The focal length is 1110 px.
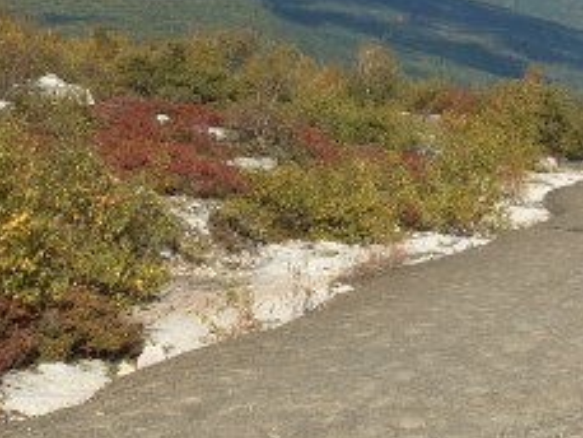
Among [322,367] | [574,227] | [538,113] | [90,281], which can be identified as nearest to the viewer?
[322,367]

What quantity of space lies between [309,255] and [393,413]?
8750 millimetres

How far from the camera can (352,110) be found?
34509 mm

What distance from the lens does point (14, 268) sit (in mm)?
12198

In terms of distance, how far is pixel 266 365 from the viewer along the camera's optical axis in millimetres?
11226

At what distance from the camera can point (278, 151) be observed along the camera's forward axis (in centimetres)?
2614

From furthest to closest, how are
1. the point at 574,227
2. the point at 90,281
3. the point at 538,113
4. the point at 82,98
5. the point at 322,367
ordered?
1. the point at 538,113
2. the point at 82,98
3. the point at 574,227
4. the point at 90,281
5. the point at 322,367

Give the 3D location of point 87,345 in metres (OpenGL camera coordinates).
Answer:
(-2.09, -1.32, -11.95)

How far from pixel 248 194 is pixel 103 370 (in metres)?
9.24

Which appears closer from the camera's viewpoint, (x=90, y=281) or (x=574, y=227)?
(x=90, y=281)

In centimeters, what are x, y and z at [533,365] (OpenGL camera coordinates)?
(243, -148, -1099)

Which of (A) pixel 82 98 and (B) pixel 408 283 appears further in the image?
(A) pixel 82 98

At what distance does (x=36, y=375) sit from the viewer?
11.2 m

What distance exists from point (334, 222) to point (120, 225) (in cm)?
533

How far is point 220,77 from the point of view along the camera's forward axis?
124 ft

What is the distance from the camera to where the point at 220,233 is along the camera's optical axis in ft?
60.7

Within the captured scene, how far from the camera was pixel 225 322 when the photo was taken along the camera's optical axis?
530 inches

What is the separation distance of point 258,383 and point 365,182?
9.39 metres

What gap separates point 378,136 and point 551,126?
676 inches

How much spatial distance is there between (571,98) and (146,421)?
140 feet

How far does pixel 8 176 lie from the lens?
12787 millimetres

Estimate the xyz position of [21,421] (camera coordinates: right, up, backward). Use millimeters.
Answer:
(-2239, -1706, -9695)

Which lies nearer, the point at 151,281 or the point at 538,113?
the point at 151,281
